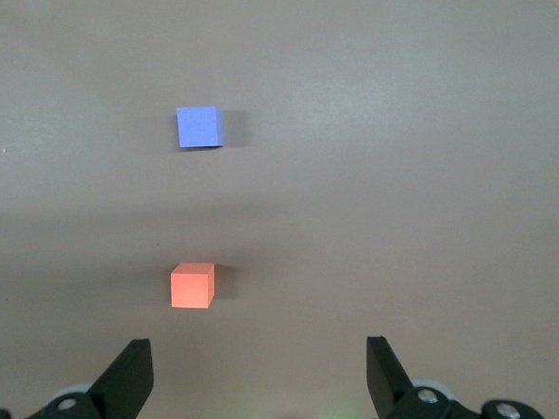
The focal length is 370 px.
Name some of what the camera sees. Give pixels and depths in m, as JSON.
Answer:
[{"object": "orange block", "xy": [192, 285], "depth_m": 0.604}, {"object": "purple block", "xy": [198, 127], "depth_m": 0.560}]

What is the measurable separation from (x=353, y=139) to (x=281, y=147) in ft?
0.40

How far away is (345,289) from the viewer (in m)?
0.67

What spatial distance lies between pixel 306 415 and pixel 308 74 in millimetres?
648

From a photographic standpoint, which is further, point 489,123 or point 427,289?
point 427,289

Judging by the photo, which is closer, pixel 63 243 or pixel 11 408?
pixel 63 243

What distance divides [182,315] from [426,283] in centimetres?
45.7

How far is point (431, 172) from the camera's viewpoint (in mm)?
628

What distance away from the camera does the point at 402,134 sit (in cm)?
61.7

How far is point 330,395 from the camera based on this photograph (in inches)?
28.13

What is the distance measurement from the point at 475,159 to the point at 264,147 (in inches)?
14.29

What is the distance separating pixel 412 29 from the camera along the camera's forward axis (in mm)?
584

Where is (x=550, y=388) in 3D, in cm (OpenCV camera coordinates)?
(53.2, 35.2, 70.5)

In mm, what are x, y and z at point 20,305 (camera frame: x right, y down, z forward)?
(-489, 181, 687)

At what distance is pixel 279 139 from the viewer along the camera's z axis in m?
0.62

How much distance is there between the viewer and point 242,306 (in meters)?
0.68

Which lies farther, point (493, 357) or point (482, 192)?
point (493, 357)

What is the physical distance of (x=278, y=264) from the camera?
66.5 cm
